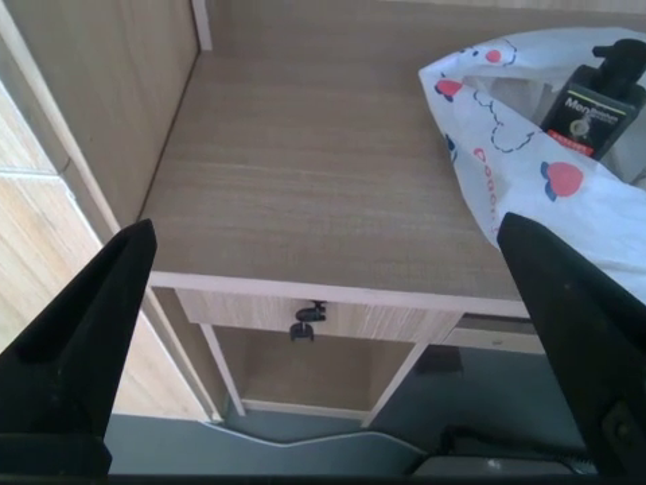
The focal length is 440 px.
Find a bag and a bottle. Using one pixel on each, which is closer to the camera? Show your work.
Bag: at (617, 224), depth ~ 31.7 cm
Bottle: at (599, 103), depth ~ 37.5 cm
Comparison: 31.7 < 37.5
Closer: bag
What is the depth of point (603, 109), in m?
0.376
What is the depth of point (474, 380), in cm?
105.2
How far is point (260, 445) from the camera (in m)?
0.971
